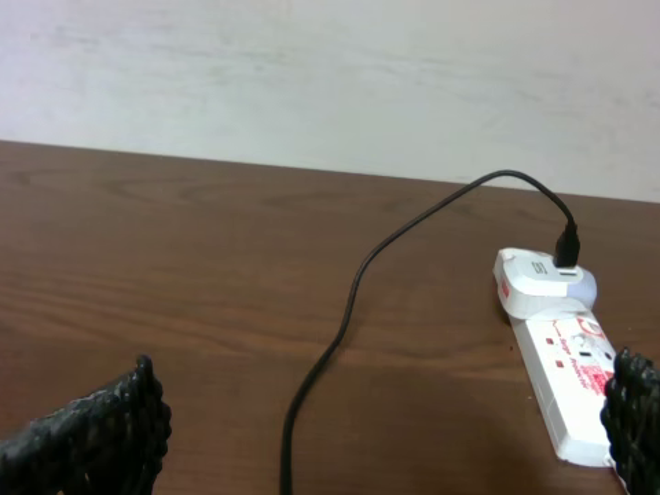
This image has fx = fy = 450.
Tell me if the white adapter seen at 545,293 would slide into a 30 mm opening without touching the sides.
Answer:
No.
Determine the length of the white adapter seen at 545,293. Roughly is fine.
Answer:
It's about 154 mm long.
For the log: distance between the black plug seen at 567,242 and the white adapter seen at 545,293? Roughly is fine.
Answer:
43 mm
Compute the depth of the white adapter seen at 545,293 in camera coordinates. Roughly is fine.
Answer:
Depth: 331 mm.
